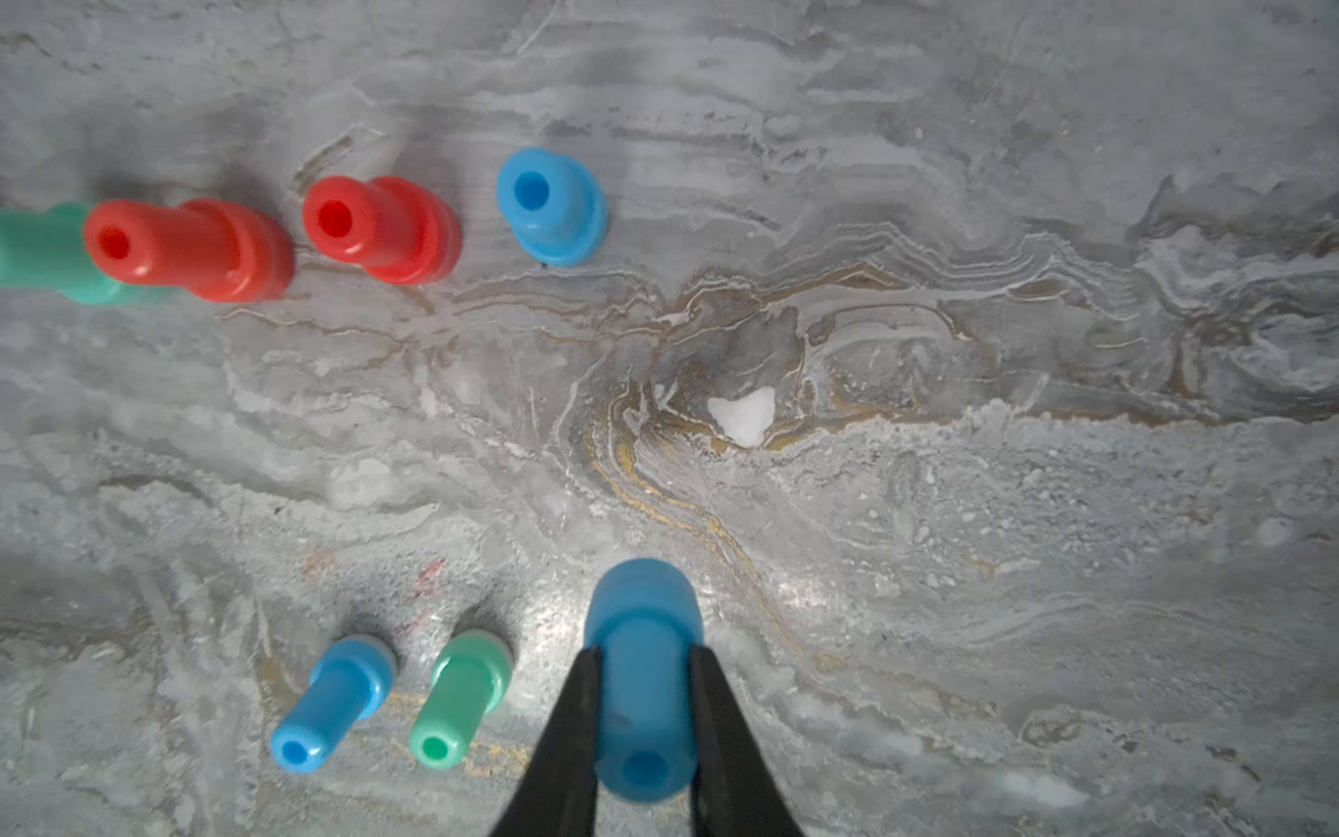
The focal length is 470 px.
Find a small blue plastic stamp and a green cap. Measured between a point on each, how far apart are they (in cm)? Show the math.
Small blue plastic stamp: at (644, 617), depth ≈ 9.4 cm
Green cap: at (471, 669), depth ≈ 15.4 cm
Gap in the image plane ≈ 7.0 cm
Depth gap = 15.4 − 9.4 = 6.0 cm
Straight-line distance = √(gap in the image plane² + depth gap²) = √(7.0² + 6.0²) = 9.2 cm
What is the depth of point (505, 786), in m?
0.184
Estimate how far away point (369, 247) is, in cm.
10.9
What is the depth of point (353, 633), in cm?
17.1
